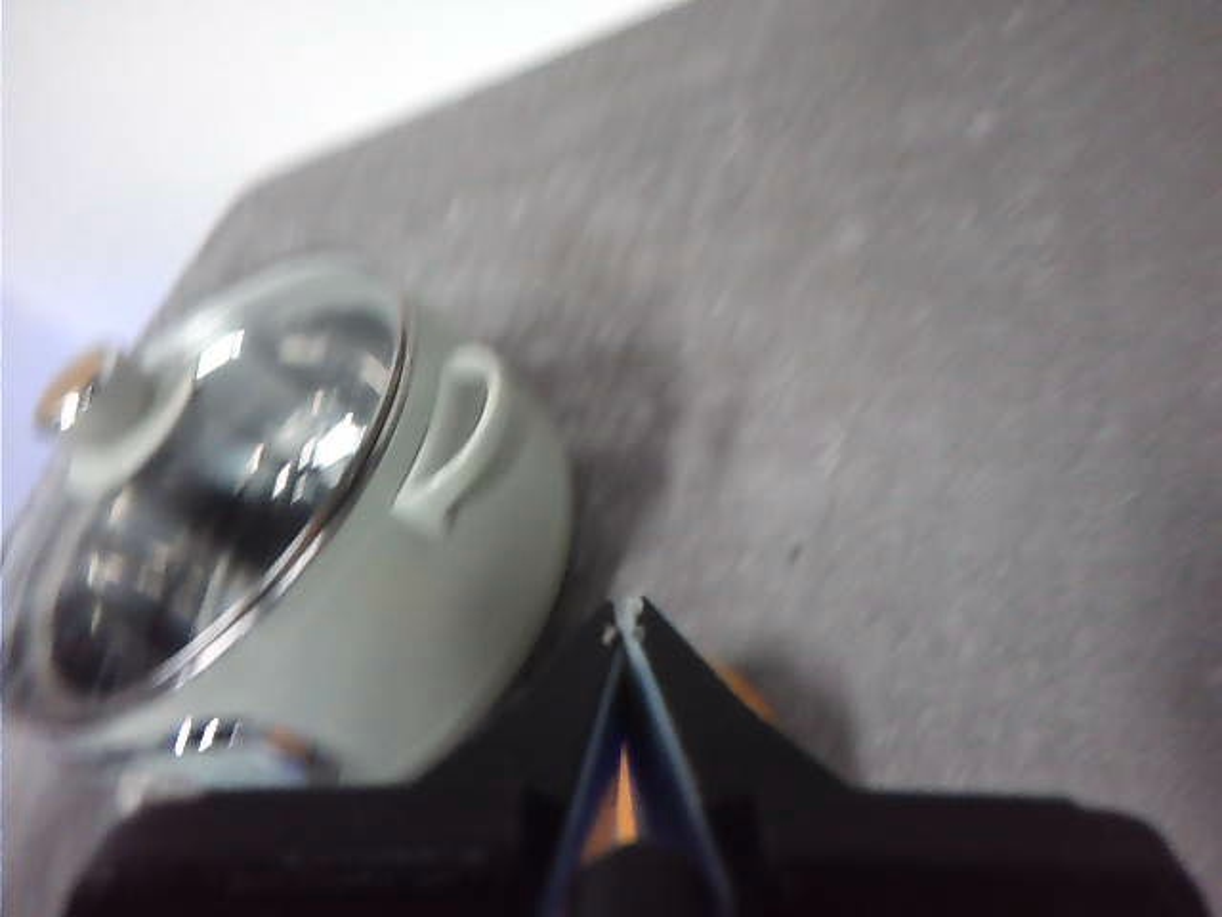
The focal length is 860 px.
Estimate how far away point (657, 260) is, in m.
0.514
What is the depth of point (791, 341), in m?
0.423
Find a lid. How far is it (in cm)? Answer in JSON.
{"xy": [214, 444], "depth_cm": 42.1}
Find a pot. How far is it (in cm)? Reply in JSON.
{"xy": [256, 597], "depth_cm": 28.9}
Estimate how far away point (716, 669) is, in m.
0.335
